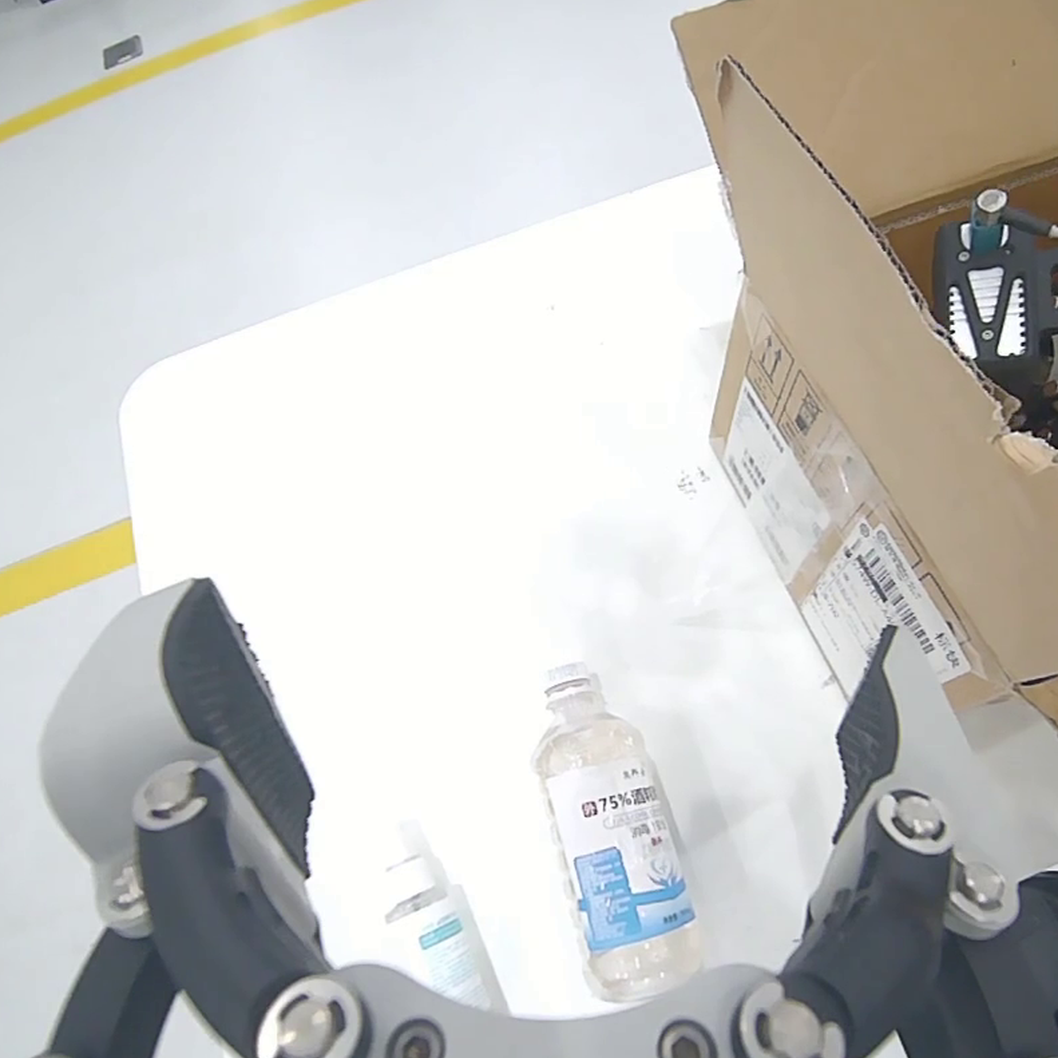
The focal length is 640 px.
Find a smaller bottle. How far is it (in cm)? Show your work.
Position in the image: (430, 926)
Endpoints: (390, 940), (469, 910)
Size in pixels = sqrt((469 - 390)^2 + (940 - 910)^2) = 85 px
Real size ≈ 4.6 cm
Depth = focal length * real size / size in pixels = 640 * 4.6 / 85 = 34.6 cm
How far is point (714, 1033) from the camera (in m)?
0.06
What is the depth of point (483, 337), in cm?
52.0
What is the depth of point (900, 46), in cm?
30.6
